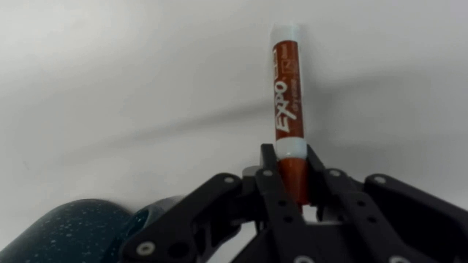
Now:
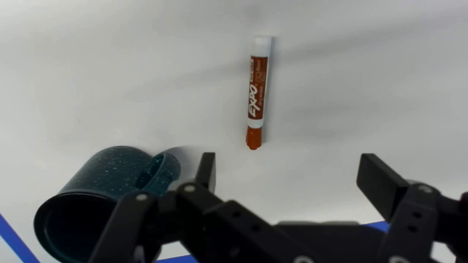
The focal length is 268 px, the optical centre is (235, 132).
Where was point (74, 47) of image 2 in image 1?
[20, 54]
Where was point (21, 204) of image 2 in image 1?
out of view
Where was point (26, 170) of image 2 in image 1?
out of view
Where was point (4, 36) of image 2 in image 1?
out of view
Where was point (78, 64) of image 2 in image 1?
[26, 79]
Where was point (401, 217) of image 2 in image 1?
on the gripper
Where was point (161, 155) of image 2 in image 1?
[146, 211]
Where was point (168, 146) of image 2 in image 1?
[156, 196]
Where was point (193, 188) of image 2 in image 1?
on the gripper
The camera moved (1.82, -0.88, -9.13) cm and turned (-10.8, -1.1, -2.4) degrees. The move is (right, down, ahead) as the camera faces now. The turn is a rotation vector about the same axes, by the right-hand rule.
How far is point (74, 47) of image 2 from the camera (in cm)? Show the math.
Match in image 1: (20, 54)
Lens distortion: small
Corrected for the turn = (20, 54) rotated by (10.8, 1.1, 2.4) degrees = (16, -13)
Parallax in y = -13 - 47 = -60 px
Pixels from centre = -13 - 132 = -145 px
Depth = (focal length × move down - pixels from centre × move ahead) / parallax = (268 × (-0.88) - (-145) × (-9.13)) / (-60) = (-235.84 - 1323.85) / (-60) = -1559.69 / (-60) = 26.0 cm
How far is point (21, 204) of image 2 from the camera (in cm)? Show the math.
Match in image 1: out of view, so can't triangulate
Depth by eye ≈ 34.8 cm
